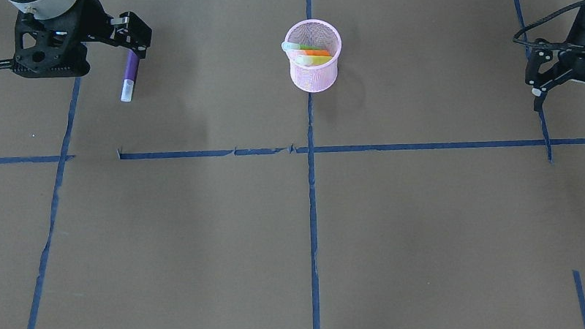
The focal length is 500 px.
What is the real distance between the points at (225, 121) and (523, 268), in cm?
52.8
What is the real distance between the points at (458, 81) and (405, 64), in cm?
9.8
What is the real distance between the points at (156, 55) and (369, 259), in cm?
50.2
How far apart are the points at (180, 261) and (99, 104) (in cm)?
30.2
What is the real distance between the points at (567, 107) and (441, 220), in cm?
31.0
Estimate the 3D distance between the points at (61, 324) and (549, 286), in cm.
71.2
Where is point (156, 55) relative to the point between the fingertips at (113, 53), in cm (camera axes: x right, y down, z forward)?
2.2, -0.4, 11.4
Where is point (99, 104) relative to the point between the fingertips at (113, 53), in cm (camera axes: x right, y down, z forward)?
-5.8, 8.0, 7.3
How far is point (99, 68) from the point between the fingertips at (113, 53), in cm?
12.8
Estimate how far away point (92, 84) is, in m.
0.860
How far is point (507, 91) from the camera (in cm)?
89.0
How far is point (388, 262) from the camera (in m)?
0.764
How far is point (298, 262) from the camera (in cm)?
76.1
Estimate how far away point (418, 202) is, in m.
0.807
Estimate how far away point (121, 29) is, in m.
0.687
